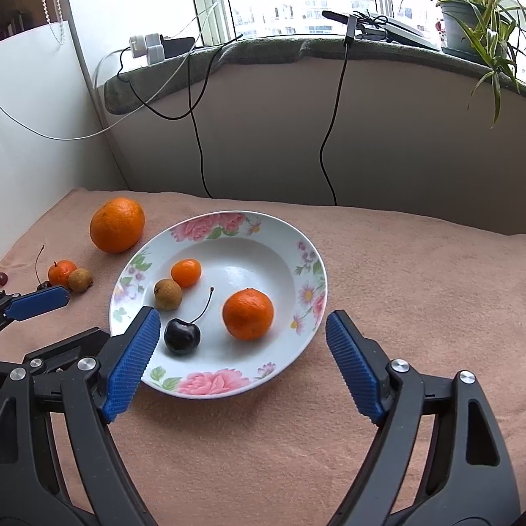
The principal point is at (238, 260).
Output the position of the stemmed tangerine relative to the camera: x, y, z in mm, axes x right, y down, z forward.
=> 6, 47, 168
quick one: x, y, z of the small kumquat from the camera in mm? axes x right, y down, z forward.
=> -48, 26, 228
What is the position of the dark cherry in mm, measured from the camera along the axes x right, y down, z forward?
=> -42, 67, 177
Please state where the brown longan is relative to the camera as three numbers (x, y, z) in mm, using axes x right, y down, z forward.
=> -60, 42, 209
